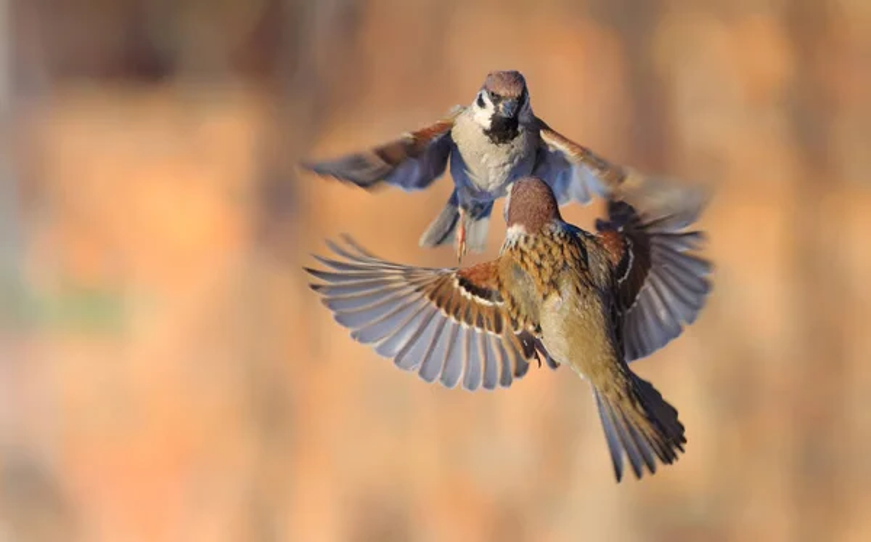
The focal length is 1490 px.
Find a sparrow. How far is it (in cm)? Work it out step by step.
Pixel: (539, 311)
Edges: (312, 288), (690, 323)
Apparent size = sqrt((690 - 312)^2 + (323 - 288)^2) = 380 px
Physical size ≈ 17.5 cm
Distance from the camera = focal length * physical size / apparent size = 1490 * 17.5 / 380 = 68.6 cm
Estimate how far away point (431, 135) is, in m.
0.680
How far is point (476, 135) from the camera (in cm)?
69.1
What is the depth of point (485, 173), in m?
0.708
